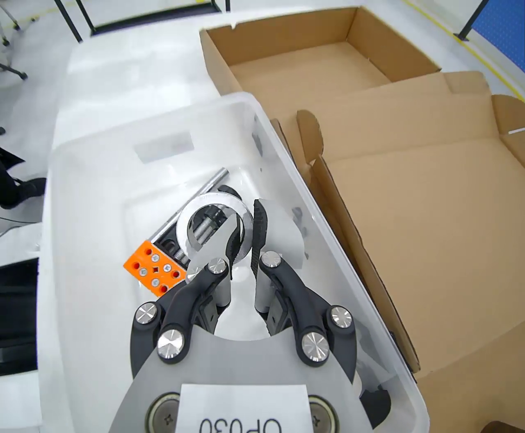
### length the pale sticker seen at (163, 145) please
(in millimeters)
59

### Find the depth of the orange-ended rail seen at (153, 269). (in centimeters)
18.1

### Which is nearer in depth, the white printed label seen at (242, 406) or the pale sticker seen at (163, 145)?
white printed label

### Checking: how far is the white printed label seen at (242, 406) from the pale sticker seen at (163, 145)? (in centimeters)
22.5

